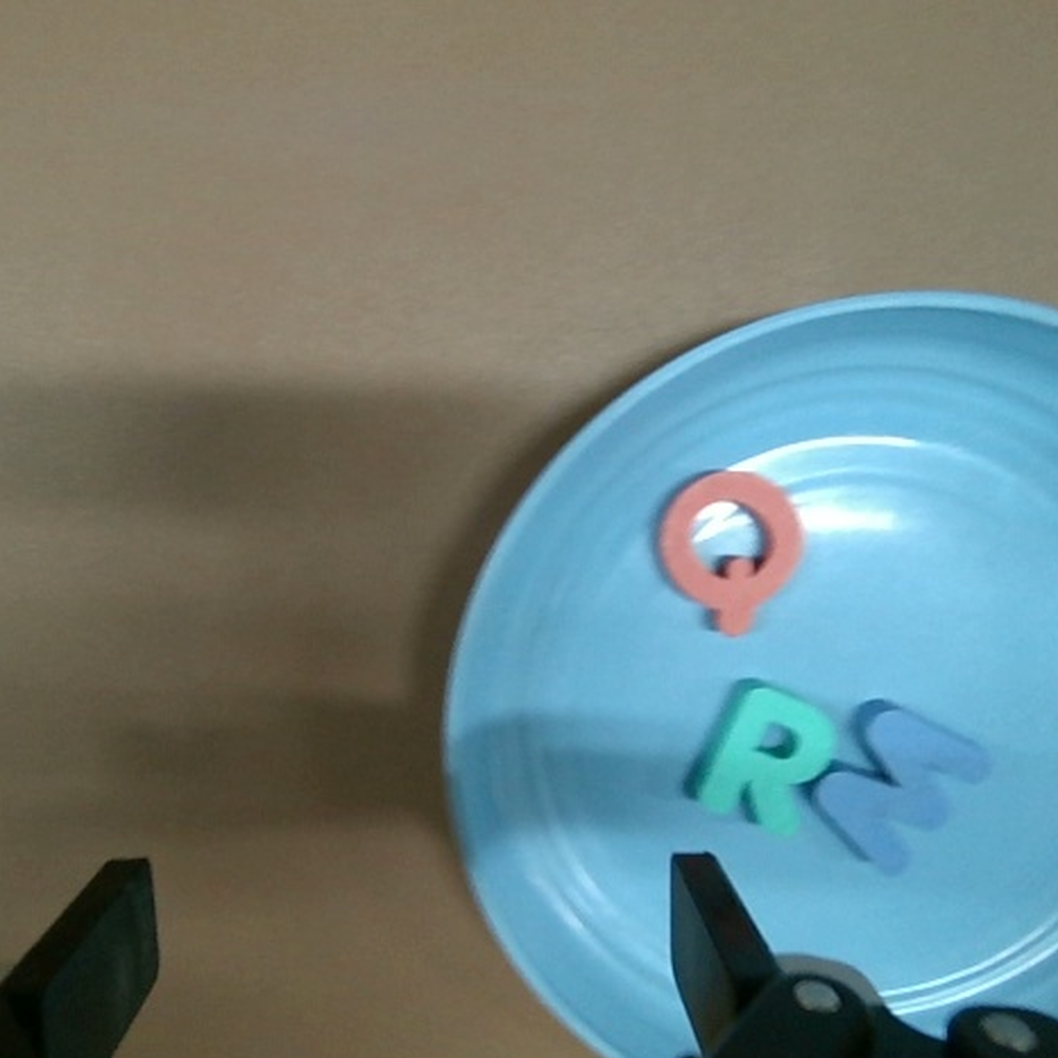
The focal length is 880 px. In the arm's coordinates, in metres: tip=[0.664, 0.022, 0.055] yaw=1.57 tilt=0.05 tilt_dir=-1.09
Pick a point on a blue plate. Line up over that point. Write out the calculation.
Blue plate: pixel (977, 454)
Where the gripper would land: (436, 753)
Gap right in the image ≈ 0.127 m
Gap up in the image ≈ 0.074 m
Image right, in the arm's axes = (cos(yaw), sin(yaw)) = (cos(1.57), sin(1.57)) = (0.001, 1.000)
Image up, in the arm's axes = (-sin(yaw), cos(yaw)) = (-1.000, 0.001)
Move = gap right × image right + gap up × image up = 0.127 × (0.001, 1.000) + 0.074 × (-1.000, 0.001) = (-0.074, 0.127) m
New position = tip + move = (0.664, 0.022) + (-0.074, 0.127) = (0.590, 0.149) m
Distance to move = √((-0.074)² + 0.127²) = 0.147 m
Lined up before the move (within 0.02 m)? 0.147 ≥ 0.02, so no
